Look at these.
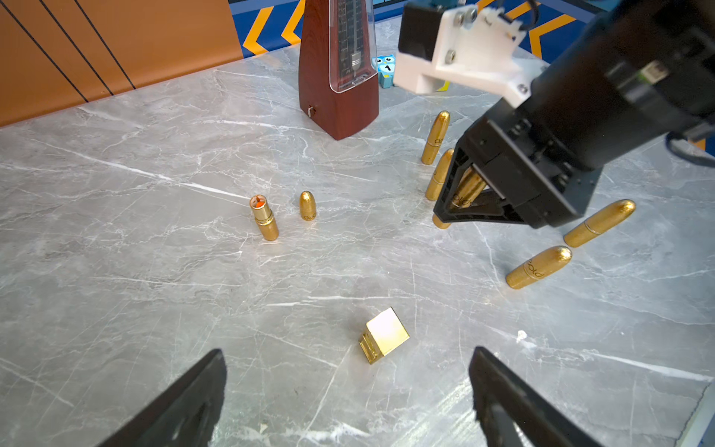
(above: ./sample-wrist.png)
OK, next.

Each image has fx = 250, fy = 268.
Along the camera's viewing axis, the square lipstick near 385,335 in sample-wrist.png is 17.3 cm out.
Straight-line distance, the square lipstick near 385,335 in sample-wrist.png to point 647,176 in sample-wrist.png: 47.2 cm.
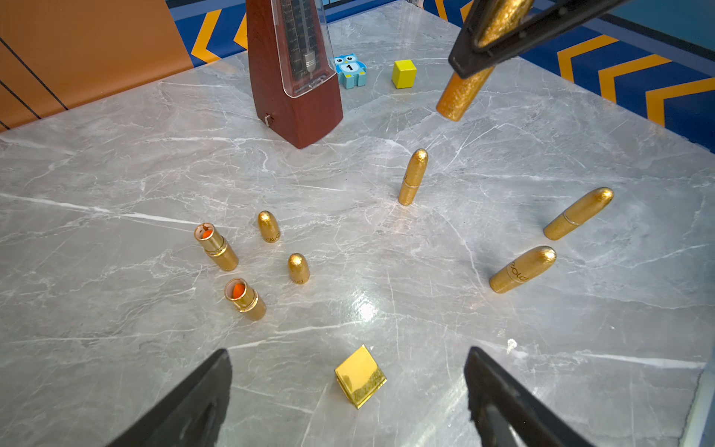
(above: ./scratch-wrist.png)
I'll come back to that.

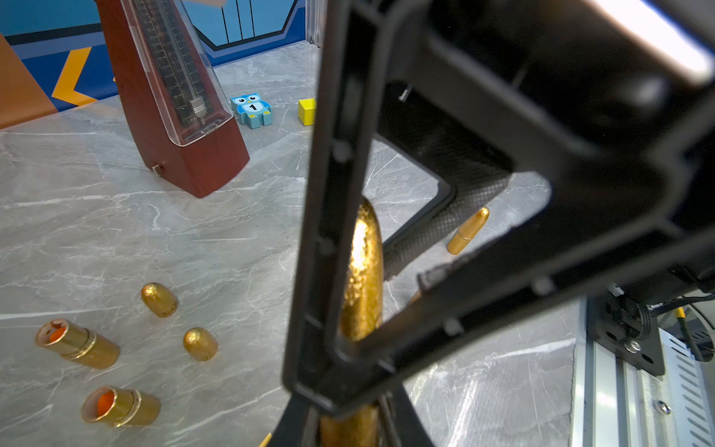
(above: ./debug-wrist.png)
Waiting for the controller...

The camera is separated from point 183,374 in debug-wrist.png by 20.5 cm.
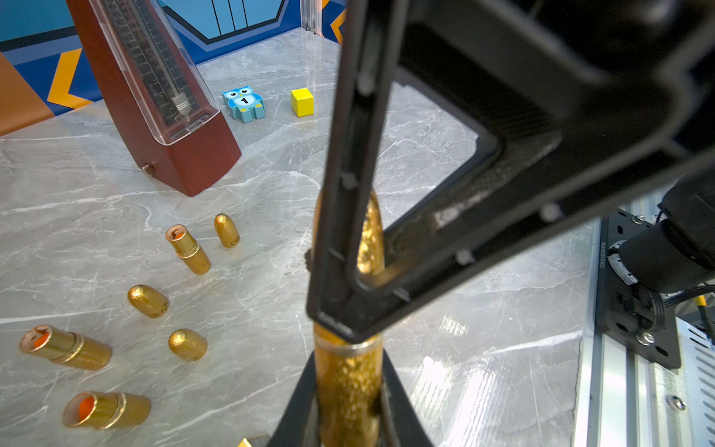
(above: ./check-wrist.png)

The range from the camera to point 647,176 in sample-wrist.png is 36.5 cm.
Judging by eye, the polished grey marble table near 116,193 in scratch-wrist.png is 29.5 cm from the camera.
